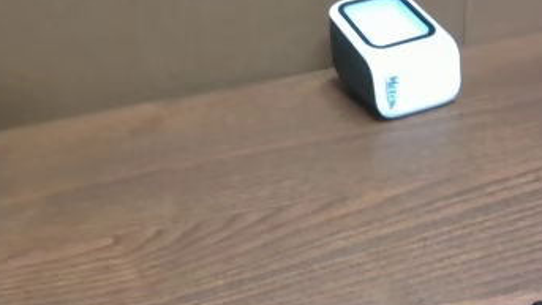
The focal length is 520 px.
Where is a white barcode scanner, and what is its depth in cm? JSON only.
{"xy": [394, 49], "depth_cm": 46.7}
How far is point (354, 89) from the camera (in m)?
0.529
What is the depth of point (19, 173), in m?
0.528
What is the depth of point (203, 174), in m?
0.460
